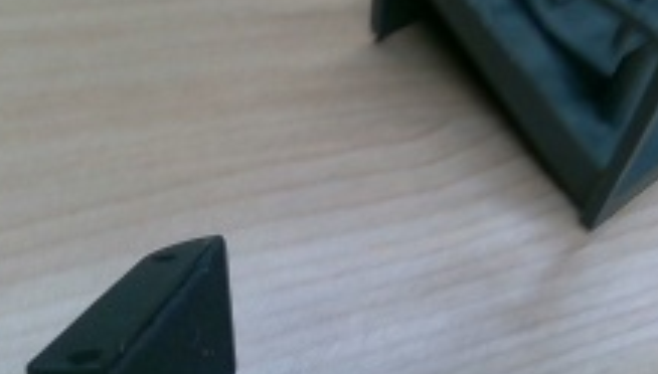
The z-distance from the camera to the spot at (x=559, y=55) is 17.0 cm.
Between the spot at (x=131, y=200) and the spot at (x=55, y=16), the one lying at greater depth is the spot at (x=55, y=16).
The z-distance from the camera to the spot at (x=61, y=221) is 17.0 cm.
The spot at (x=424, y=312) sits deeper in the scene than the spot at (x=98, y=366), by 9.1 cm.
Looking through the camera, the spot at (x=523, y=297) is about 16.0 cm away.
The Euclidean distance from the spot at (x=559, y=55) to the spot at (x=424, y=312) measures 7.7 cm.
